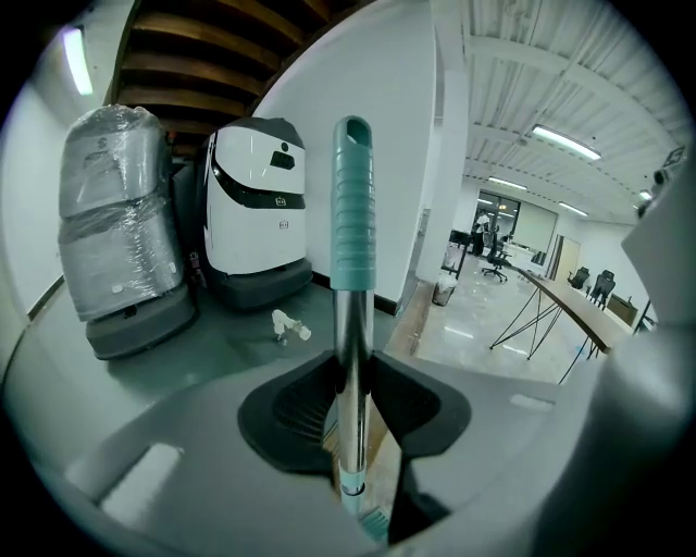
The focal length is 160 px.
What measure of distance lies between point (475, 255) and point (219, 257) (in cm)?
688.0

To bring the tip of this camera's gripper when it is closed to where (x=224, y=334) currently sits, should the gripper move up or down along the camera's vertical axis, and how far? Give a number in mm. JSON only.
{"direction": "down", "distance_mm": 253}

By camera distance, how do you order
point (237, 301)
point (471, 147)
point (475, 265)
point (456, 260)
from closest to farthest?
point (237, 301) < point (456, 260) < point (471, 147) < point (475, 265)

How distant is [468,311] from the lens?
67.49 inches

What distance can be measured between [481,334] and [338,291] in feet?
6.215

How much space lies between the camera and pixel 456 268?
6.946 ft

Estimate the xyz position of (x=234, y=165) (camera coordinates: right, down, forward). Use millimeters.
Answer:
(-550, -506, 597)

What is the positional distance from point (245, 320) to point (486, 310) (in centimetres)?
254.3

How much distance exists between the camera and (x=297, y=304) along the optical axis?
101.3 cm

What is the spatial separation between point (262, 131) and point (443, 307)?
2.210m

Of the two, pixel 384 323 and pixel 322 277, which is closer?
pixel 384 323

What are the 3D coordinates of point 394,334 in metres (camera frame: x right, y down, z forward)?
(0.245, 0.350, 0.881)

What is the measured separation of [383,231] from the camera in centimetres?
91.6

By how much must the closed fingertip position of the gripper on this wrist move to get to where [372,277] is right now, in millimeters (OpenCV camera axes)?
(4, -51, -21)

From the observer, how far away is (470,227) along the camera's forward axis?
510.6 centimetres

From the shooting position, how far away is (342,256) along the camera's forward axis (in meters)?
0.086

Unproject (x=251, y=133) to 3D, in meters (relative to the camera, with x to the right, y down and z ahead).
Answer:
(-0.470, -0.663, 0.566)

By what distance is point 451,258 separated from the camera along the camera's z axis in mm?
2118

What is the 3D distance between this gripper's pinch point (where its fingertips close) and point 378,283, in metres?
0.932

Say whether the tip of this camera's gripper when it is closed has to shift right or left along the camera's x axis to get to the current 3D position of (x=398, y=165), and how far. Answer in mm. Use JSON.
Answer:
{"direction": "right", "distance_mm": 245}

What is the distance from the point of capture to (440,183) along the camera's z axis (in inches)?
52.87

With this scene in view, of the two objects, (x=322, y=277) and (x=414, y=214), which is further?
(x=322, y=277)

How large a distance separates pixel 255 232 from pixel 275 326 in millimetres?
475

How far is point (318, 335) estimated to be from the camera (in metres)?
0.796

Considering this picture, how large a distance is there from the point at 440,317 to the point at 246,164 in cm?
200.2

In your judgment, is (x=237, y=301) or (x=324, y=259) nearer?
(x=237, y=301)

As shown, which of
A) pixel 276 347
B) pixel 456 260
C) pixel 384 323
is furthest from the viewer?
pixel 456 260
